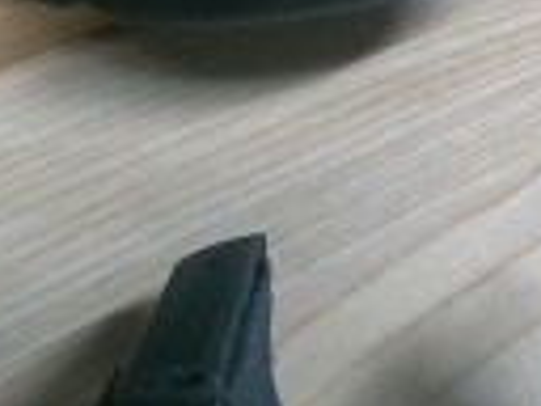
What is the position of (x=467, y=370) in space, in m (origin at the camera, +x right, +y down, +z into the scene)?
(0.025, 0.022, 0.116)

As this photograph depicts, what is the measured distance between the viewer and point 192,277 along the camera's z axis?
0.088 metres

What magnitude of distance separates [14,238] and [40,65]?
2.9 cm

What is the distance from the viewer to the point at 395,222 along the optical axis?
0.128m

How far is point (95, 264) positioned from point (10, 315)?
1.2cm

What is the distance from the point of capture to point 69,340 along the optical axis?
0.361ft

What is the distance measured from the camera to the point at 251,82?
0.138 metres

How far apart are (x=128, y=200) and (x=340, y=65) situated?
0.136 ft

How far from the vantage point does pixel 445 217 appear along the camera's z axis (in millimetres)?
130

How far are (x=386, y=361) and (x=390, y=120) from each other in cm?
4.0

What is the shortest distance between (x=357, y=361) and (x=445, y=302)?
0.053 ft

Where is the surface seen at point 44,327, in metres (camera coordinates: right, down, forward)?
(-0.027, 0.015, 0.110)

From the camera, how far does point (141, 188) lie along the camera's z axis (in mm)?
124

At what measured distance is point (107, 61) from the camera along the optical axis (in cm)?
13.6

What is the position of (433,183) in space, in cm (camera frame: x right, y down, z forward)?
(2.4, -0.3, 13.3)

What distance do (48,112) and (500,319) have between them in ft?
0.221

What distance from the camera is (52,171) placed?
0.123 metres

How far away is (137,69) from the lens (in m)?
0.136
